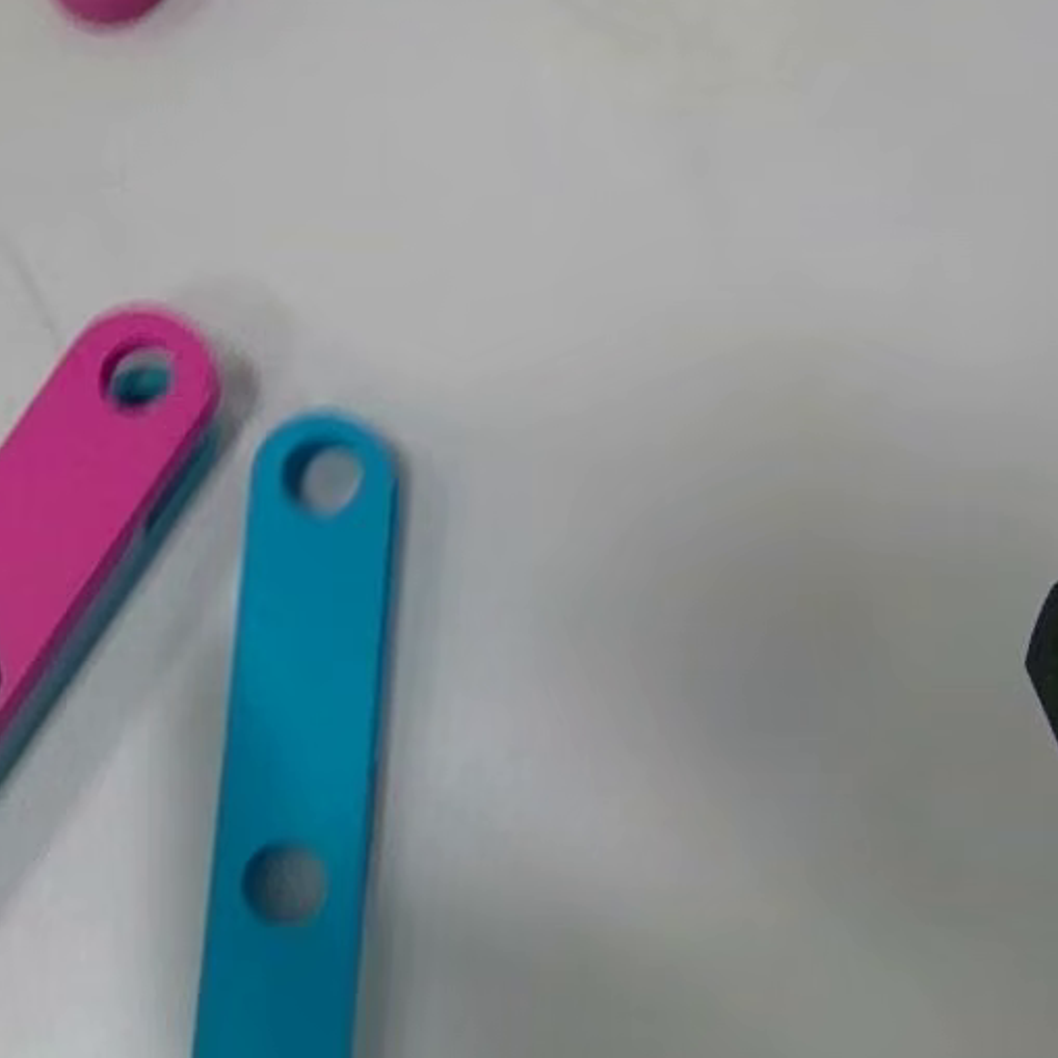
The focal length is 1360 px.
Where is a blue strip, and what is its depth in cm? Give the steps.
Pixel: (310, 628)
Opposite edges: (208, 904), (363, 920)
Apparent size = √((363 − 208)² + (920 − 904)²) = 156 px
Actual size ≈ 1.8 cm
Distance = focal length × actual size / apparent size = 1360 × 1.8 / 156 = 15.7 cm
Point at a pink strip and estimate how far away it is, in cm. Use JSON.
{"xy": [90, 462], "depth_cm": 16.6}
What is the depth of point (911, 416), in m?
0.174
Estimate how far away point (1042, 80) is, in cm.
18.2
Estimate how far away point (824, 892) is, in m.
0.162
